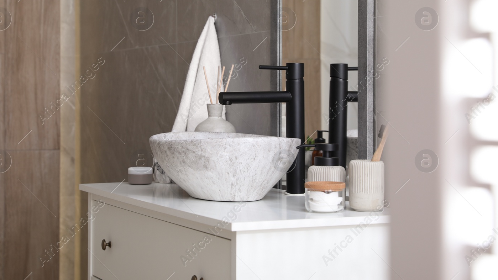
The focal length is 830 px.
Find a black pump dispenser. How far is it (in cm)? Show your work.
Pixel: (325, 153)
Opposite edges: (303, 144), (339, 164)
Size in the image = √((339 − 303)² + (164 − 144)²) = 41 px
True size ≈ 9.0 cm
Depth = focal length × true size / size in the image = 830 × 9.0 / 41 = 182.2 cm
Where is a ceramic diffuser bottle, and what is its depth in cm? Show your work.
Pixel: (216, 110)
Opposite edges: (214, 132), (223, 66)
Size in the image = √((223 − 214)² + (132 − 66)²) = 67 px
True size ≈ 17.1 cm
Depth = focal length × true size / size in the image = 830 × 17.1 / 67 = 211.8 cm
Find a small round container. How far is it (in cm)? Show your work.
Pixel: (325, 196)
Opposite edges: (306, 197), (345, 196)
Size in the image = √((345 − 306)² + (197 − 196)²) = 39 px
True size ≈ 8.0 cm
Depth = focal length × true size / size in the image = 830 × 8.0 / 39 = 170.3 cm
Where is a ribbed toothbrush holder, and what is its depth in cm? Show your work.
Pixel: (366, 185)
Opposite edges: (366, 160), (367, 211)
Size in the image = √((367 − 366)² + (211 − 160)²) = 51 px
True size ≈ 10.6 cm
Depth = focal length × true size / size in the image = 830 × 10.6 / 51 = 172.5 cm
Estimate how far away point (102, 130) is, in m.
3.15
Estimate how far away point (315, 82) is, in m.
2.02
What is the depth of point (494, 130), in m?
1.23
